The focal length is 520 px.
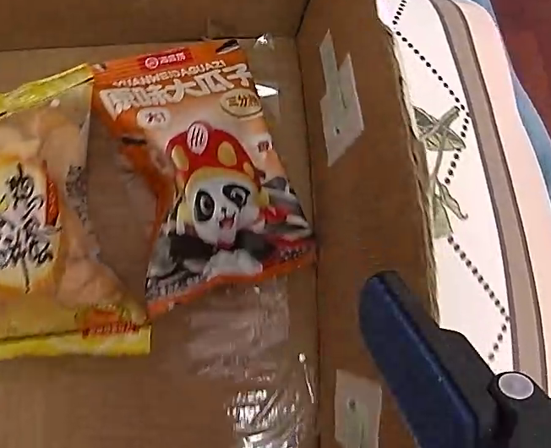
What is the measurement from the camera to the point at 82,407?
212 millimetres

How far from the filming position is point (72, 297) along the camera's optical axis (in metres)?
0.19

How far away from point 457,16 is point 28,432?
0.32 m

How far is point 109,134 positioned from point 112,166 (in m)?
0.01

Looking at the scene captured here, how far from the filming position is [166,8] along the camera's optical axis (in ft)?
0.70

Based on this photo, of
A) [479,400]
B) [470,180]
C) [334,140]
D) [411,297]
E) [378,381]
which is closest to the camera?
[479,400]

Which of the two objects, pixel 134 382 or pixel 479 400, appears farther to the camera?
pixel 134 382

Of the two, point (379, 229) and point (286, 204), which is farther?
point (286, 204)

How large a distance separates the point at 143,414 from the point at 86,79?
147mm

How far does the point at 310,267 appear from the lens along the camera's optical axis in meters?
0.23

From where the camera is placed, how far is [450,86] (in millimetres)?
260

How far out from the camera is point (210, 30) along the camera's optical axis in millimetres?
237

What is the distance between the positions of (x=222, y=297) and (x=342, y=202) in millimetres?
69

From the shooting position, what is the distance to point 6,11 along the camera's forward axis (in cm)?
19.7

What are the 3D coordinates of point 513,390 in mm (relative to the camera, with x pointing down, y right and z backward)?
(29, 41, -79)

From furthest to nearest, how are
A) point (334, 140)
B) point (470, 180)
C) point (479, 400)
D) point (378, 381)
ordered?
1. point (470, 180)
2. point (334, 140)
3. point (378, 381)
4. point (479, 400)

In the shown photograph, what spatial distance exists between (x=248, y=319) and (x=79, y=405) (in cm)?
8.5

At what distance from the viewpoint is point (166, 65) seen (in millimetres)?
218

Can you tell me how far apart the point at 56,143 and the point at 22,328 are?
0.255 ft

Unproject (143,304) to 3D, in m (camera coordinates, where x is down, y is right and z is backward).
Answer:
(0.034, -0.053, -0.206)

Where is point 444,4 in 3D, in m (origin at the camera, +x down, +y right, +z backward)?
(-0.127, 0.108, -0.286)

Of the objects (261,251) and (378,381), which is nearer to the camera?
(378,381)

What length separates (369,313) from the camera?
0.11 metres
